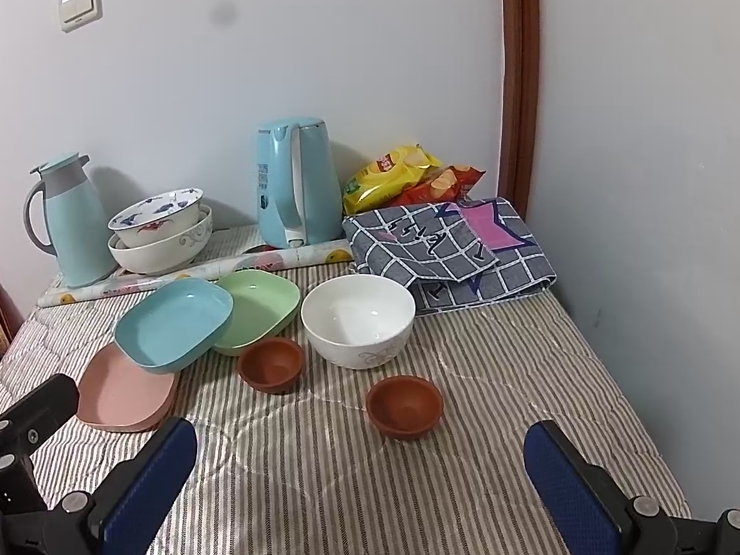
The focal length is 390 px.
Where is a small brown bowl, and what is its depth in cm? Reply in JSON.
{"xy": [403, 405], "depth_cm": 37.0}
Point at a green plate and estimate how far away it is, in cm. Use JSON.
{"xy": [267, 301], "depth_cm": 51.8}
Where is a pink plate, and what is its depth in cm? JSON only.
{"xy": [121, 397], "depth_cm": 38.7}
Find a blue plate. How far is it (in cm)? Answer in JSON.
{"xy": [170, 329], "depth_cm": 43.2}
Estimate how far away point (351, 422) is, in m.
0.366
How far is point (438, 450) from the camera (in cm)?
33.5
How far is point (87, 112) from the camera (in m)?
0.521
